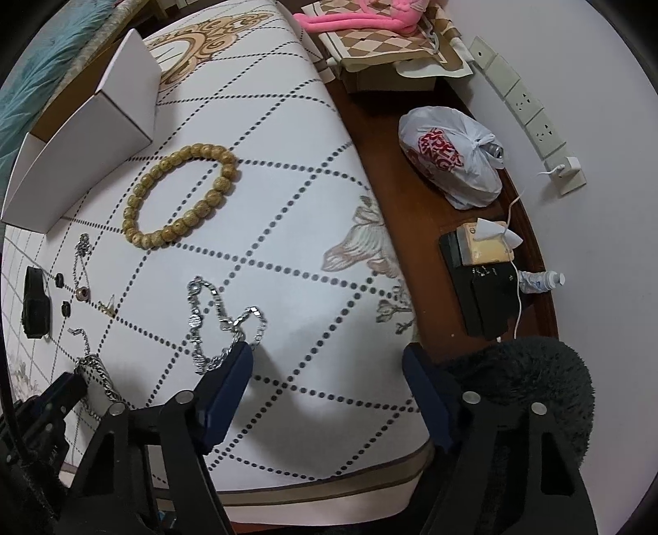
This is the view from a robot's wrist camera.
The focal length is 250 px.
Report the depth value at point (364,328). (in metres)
0.122 meters.
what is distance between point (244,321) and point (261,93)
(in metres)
Looks like 0.153 meters.
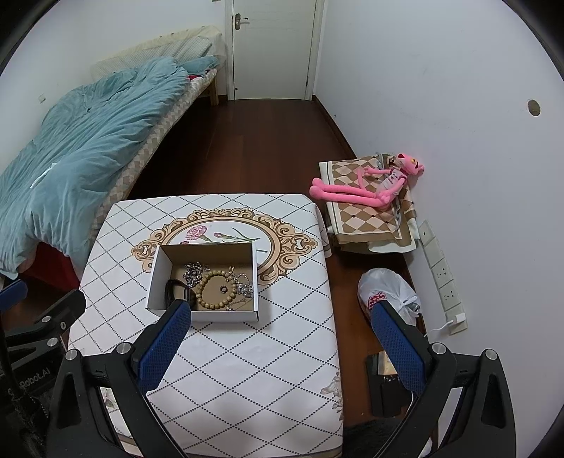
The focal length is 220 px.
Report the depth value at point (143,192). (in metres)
1.134 meters.
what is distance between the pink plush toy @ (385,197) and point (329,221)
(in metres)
Looks like 0.233 meters.
